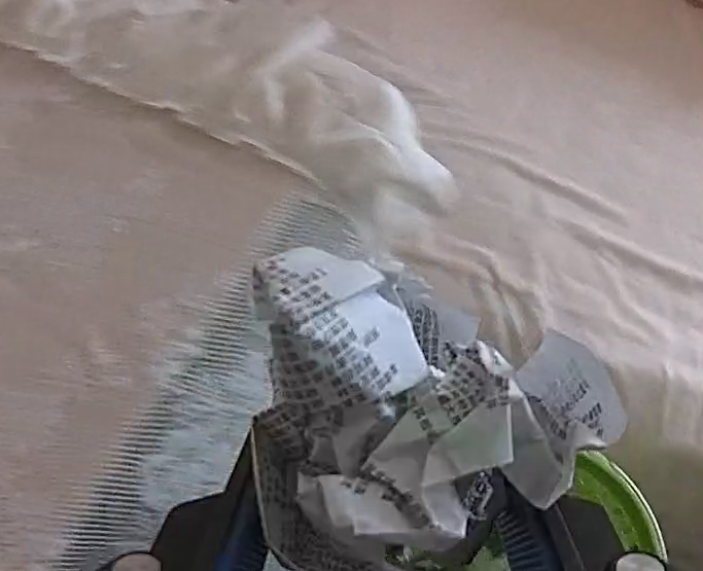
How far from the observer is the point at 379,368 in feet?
0.31

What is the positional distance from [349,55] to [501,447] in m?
0.80

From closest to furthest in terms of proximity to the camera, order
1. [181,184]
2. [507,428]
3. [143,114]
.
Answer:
[507,428]
[181,184]
[143,114]

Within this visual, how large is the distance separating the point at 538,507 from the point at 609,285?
23.98 inches

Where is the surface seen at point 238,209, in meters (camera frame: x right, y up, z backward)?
(-0.052, 0.035, -0.289)

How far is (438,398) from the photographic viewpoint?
9.1cm

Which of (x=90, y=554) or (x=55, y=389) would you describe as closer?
(x=90, y=554)

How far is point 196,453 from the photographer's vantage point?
9.67 inches

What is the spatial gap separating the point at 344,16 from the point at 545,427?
87.7 centimetres

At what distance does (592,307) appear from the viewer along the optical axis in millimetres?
628

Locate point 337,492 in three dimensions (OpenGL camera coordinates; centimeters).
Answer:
(-0.2, -2.7, -8.0)

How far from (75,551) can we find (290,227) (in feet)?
0.56

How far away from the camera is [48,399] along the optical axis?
9.36 inches

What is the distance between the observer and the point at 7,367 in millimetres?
244

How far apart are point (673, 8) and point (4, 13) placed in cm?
106.1

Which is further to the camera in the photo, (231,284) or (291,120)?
(291,120)

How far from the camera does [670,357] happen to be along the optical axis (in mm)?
598

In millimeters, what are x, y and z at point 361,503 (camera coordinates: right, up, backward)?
(1, -29, -81)

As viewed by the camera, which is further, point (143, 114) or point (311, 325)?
point (143, 114)

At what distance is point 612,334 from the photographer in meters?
0.61

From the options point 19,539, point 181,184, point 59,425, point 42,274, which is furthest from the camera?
point 181,184

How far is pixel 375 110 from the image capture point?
1.043 ft

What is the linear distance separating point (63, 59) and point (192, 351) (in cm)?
22.1
